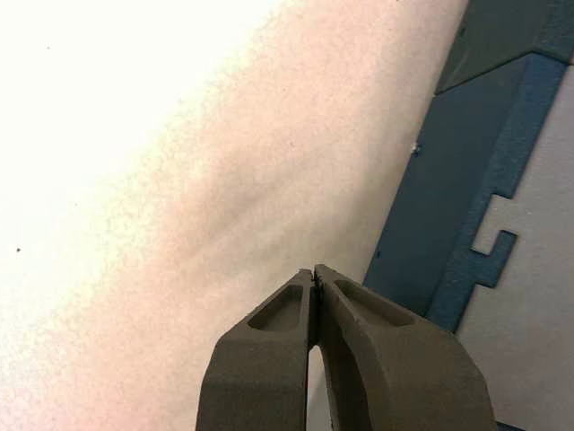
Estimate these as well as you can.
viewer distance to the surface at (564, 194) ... 4.0 in
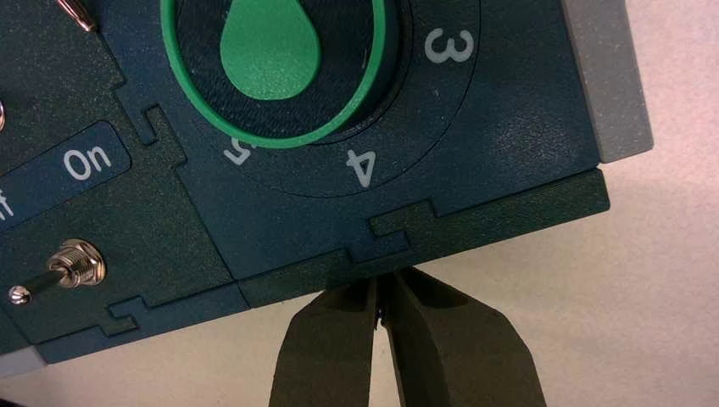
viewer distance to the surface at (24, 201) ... 4.6 in
